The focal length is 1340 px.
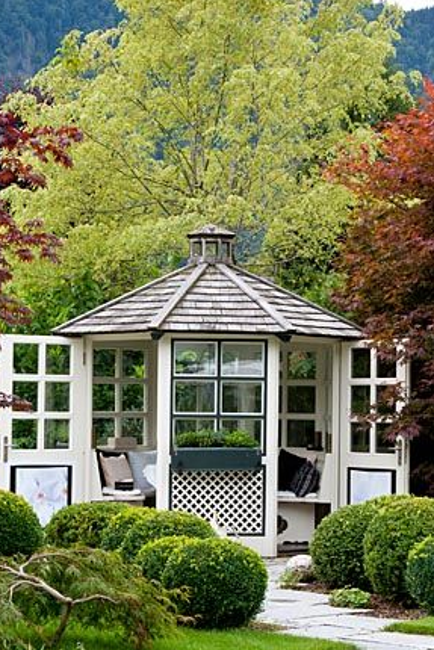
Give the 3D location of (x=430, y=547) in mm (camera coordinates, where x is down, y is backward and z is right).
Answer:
(1556, -9339, 1490)

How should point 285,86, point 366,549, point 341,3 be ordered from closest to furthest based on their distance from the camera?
point 366,549
point 285,86
point 341,3

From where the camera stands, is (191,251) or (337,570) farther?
(191,251)

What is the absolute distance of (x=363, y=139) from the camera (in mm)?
19419

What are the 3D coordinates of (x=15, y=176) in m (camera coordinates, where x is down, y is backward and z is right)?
(-1.03, -9.42, -1.40)

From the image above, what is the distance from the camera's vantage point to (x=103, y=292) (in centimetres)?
1891

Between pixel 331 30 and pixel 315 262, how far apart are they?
4415 mm

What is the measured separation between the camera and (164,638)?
7.99 m

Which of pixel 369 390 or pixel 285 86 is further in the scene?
pixel 285 86

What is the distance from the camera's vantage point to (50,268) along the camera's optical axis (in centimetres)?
1879

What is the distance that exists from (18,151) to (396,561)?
13.1 feet

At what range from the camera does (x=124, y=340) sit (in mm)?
14506

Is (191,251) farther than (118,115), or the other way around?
(118,115)

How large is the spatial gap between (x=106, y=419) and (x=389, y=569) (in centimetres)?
562

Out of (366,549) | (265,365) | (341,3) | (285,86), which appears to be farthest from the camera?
(341,3)

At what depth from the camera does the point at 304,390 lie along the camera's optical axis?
48.2 ft

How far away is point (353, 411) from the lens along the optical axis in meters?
13.8

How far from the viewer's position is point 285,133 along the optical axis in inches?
764

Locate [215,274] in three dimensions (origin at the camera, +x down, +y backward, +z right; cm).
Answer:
(-53, -1416, -2)

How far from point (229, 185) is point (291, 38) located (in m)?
2.20

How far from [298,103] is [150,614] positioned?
498 inches

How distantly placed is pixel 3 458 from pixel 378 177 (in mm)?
4613

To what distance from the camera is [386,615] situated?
948 centimetres
